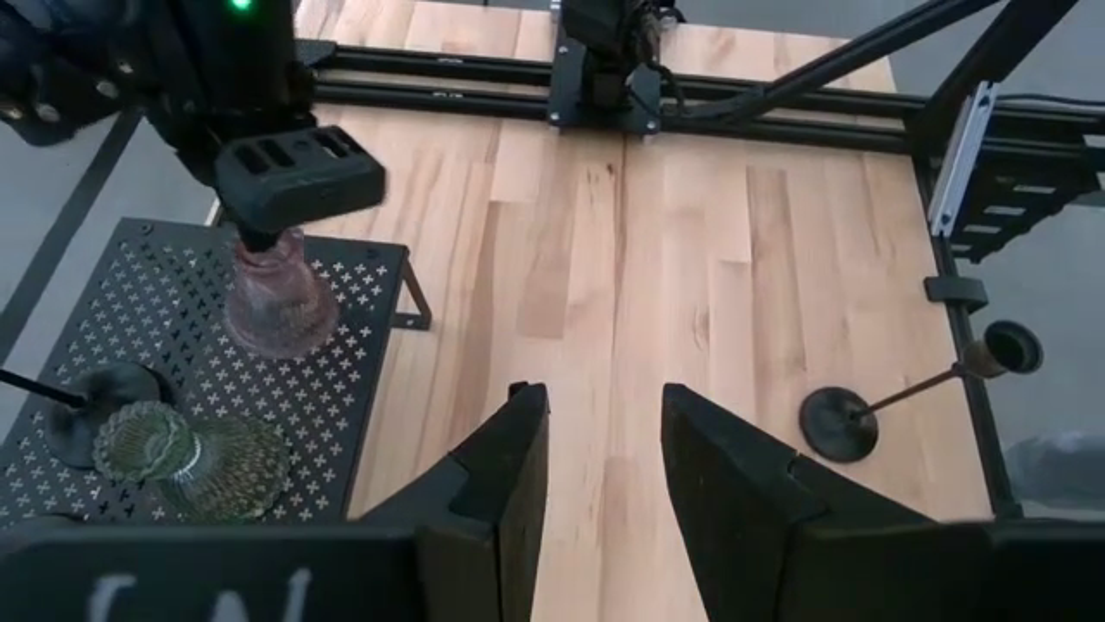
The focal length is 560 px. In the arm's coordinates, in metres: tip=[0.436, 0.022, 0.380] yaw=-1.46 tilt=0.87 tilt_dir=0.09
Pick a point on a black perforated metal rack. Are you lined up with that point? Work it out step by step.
Black perforated metal rack: pixel (147, 313)
Going straight down, the gripper lands at: (562, 579)
Offset right in the image ~ -0.293 m
Offset up in the image ~ 0.154 m
Image right, in the arm's axes = (cos(yaw), sin(yaw)) = (cos(-1.46), sin(-1.46)) = (0.111, -0.994)
Image up, in the arm's axes = (-sin(yaw), cos(yaw)) = (0.994, 0.111)
Move = offset right * image right + offset up * image up = -0.293 * (0.111, -0.994) + 0.154 * (0.994, 0.111) = (0.121, 0.308) m
Goal = tip + move = (0.436, 0.022) + (0.121, 0.308) = (0.557, 0.330) m
Distance to move = sqrt(0.121**2 + 0.308**2) = 0.331 m
Lined up (within 0.02 m)? 0.331 >= 0.02, so no
